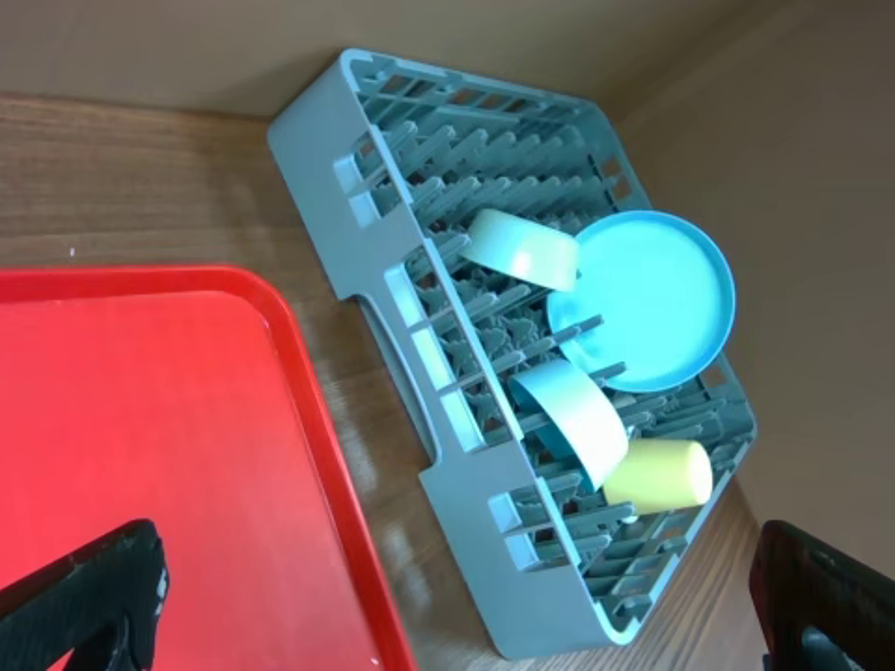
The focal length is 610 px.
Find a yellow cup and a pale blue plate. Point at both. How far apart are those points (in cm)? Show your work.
Yellow cup: at (662, 478), depth: about 54.5 cm
Pale blue plate: at (655, 276), depth: about 61.7 cm
Gap in the image plane: about 19.0 cm
Depth gap = 61.7 - 54.5 = 7.2 cm
Distance = sqrt(gap in the image plane^2 + depth gap^2) = sqrt(19.0^2 + 7.2^2) = 20.3 cm
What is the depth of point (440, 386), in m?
0.453
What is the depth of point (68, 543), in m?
0.300
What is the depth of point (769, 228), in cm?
80.6
